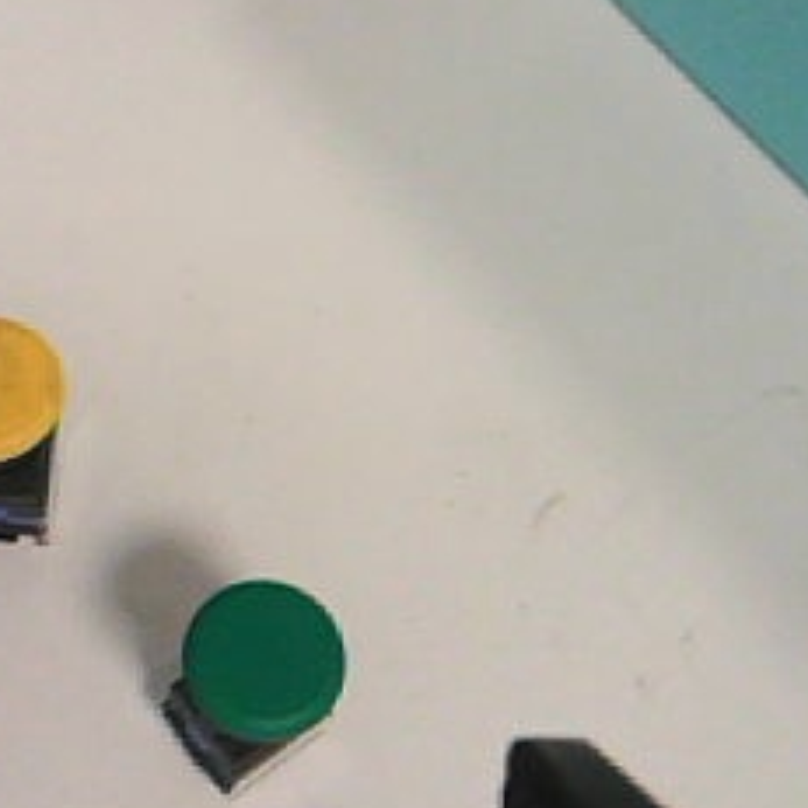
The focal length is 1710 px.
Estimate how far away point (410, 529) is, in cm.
49.5
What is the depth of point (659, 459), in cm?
50.4
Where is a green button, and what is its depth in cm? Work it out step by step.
Position in the image: (267, 662)
Endpoints: (183, 661), (344, 661)
Apparent span = 344 - 183 = 161 px
Real span: about 3.8 cm
Depth = focal length * real span / apparent span = 1710 * 3.8 / 161 = 40.4 cm
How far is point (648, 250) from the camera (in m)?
0.528
